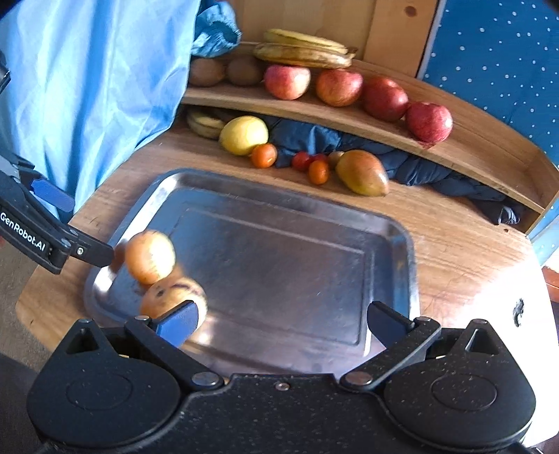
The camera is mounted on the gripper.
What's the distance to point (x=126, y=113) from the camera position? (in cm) 29.9 centimetres.
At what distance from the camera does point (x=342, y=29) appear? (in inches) 12.1 inches.
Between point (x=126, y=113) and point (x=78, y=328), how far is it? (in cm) 35.4 centimetres.
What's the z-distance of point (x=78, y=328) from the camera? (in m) 0.066 metres.
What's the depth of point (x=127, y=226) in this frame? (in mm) 239 millimetres.
